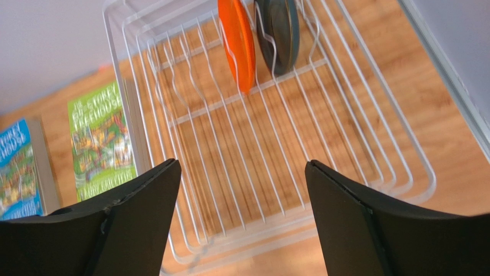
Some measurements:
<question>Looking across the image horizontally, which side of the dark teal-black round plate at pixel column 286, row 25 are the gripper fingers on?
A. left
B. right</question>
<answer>A</answer>
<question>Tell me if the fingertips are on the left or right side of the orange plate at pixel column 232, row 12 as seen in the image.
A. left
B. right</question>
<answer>B</answer>
